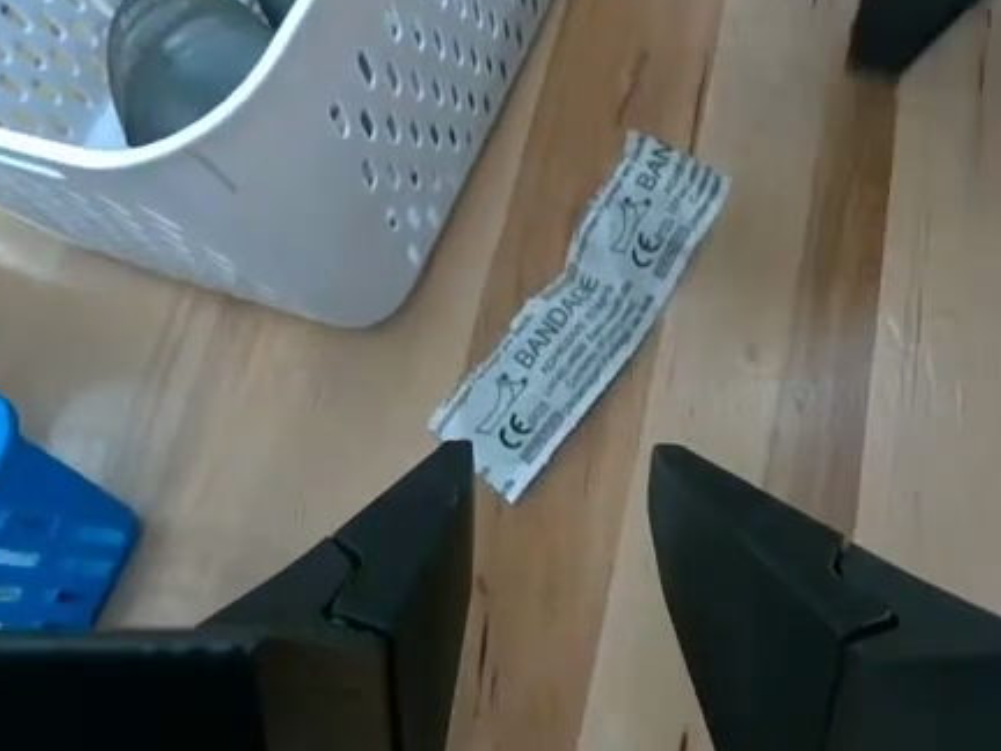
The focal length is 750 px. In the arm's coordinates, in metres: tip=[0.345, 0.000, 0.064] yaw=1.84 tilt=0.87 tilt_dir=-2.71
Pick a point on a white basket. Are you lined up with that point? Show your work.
White basket: at (307, 212)
Where the gripper would land if lowered straight down: (595, 572)
Offset right in the image ≈ -0.044 m
Offset up in the image ≈ 0.052 m
Image right, in the arm's axes = (cos(yaw), sin(yaw)) = (cos(1.84), sin(1.84)) = (-0.266, 0.964)
Image up, in the arm's axes = (-sin(yaw), cos(yaw)) = (-0.964, -0.266)
Move = offset right × image right + offset up × image up = -0.044 × (-0.266, 0.964) + 0.052 × (-0.964, -0.266) = (-0.038, -0.056) m
Goal = tip + move = (0.345, 0.000) + (-0.038, -0.056) = (0.307, -0.056) m
Distance to move = √((-0.038)² + (-0.056)²) = 0.068 m
Lined up (within 0.02 m)? 0.068 ≥ 0.02, so no
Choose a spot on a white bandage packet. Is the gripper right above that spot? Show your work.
White bandage packet: at (587, 316)
Where the gripper would land if lowered straight down: (595, 572)
Offset right in the image ≈ 0.002 m
Offset up in the image ≈ 0.056 m
Image right, in the arm's axes = (cos(yaw), sin(yaw)) = (cos(1.84), sin(1.84)) = (-0.266, 0.964)
Image up, in the arm's axes = (-sin(yaw), cos(yaw)) = (-0.964, -0.266)
Move = offset right × image right + offset up × image up = 0.002 × (-0.266, 0.964) + 0.056 × (-0.964, -0.266) = (-0.055, -0.013) m
Goal = tip + move = (0.345, 0.000) + (-0.055, -0.013) = (0.290, -0.013) m
Distance to move = √((-0.055)² + (-0.013)²) = 0.057 m
Lined up (within 0.02 m)? 0.057 ≥ 0.02, so no
